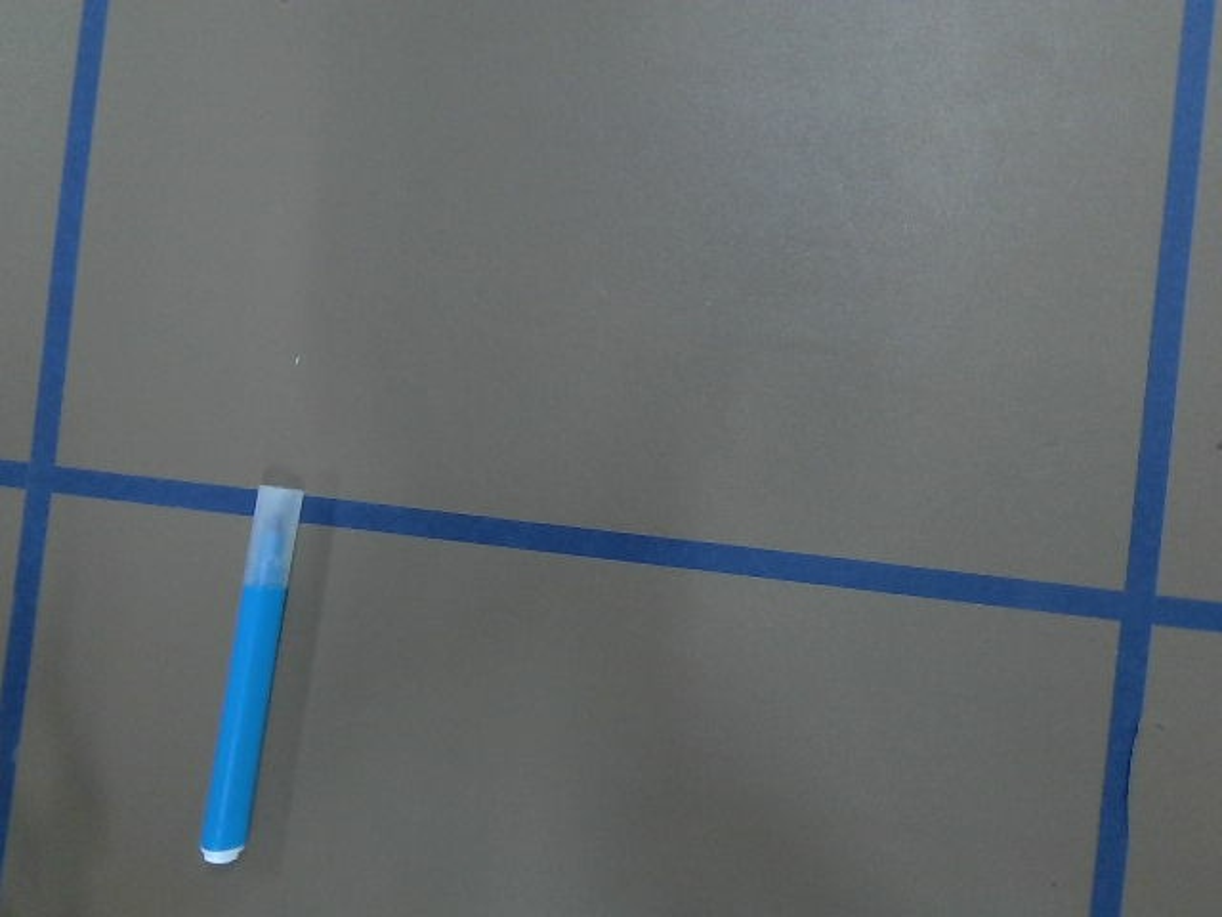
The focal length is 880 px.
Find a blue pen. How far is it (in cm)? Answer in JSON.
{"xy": [277, 507], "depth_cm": 30.8}
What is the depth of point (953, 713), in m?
0.298
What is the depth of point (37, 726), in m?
0.324
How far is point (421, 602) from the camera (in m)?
0.314
